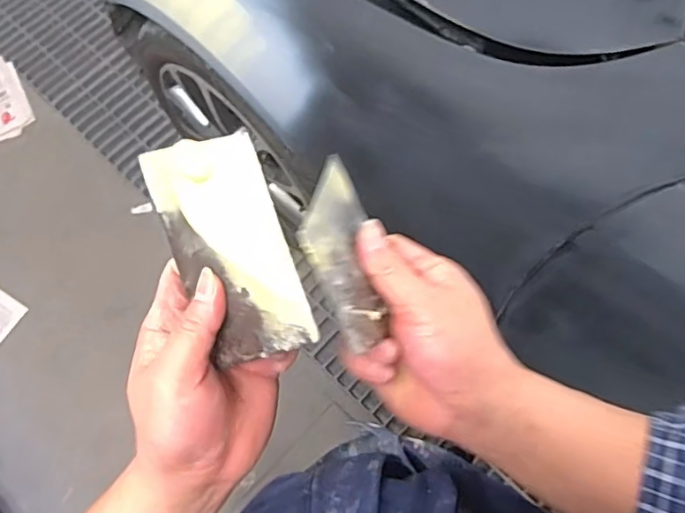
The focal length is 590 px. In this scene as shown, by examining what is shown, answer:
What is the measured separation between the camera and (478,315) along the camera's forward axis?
1.042 feet

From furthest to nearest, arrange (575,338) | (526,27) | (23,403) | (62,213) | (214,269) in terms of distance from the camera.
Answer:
(62,213) > (23,403) > (575,338) > (526,27) > (214,269)

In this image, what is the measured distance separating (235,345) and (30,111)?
1757 mm

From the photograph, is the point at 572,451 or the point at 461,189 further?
the point at 461,189

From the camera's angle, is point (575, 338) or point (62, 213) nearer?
point (575, 338)

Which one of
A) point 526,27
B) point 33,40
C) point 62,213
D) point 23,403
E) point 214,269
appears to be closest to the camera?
point 214,269

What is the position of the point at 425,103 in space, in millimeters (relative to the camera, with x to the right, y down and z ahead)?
(100, -184, 711)

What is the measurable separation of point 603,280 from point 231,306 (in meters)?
0.484

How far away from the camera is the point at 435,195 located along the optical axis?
2.483ft

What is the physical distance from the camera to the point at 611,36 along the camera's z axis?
1.945 feet

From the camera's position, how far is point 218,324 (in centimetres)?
29.2

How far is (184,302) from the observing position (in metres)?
0.303

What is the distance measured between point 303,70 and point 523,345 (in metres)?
0.471

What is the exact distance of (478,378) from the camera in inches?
12.22

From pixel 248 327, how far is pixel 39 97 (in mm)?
1806

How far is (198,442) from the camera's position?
282 mm

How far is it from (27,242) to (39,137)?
325 mm

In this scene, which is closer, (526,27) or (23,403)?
(526,27)

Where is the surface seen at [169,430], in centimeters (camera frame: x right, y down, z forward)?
(-8.3, 8.3, 27.6)

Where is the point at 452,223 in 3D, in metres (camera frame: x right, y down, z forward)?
(0.140, -0.042, 0.759)

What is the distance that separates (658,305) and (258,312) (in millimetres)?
484

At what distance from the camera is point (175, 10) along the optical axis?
90.7cm

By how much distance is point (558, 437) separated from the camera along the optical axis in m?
0.314
